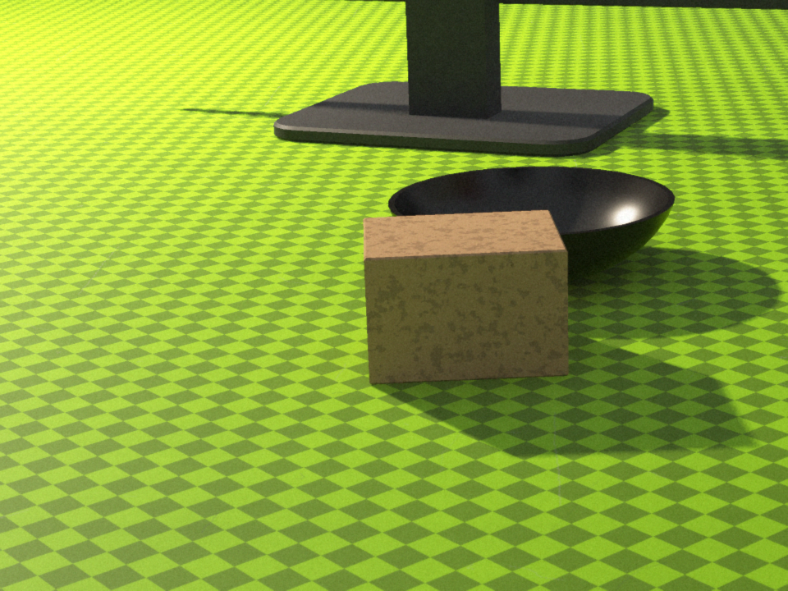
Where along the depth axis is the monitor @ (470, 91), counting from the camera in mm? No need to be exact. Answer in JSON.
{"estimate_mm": 1072}
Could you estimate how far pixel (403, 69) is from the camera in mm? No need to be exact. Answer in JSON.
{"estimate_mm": 1326}
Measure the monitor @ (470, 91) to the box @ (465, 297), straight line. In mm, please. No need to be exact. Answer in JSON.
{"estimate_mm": 462}
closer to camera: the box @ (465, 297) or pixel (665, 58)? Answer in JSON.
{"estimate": "box @ (465, 297)"}
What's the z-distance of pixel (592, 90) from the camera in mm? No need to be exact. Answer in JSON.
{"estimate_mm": 1152}
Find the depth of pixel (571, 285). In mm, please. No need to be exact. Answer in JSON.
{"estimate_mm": 753}
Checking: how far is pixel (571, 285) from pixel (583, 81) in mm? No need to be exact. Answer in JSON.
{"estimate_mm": 517}
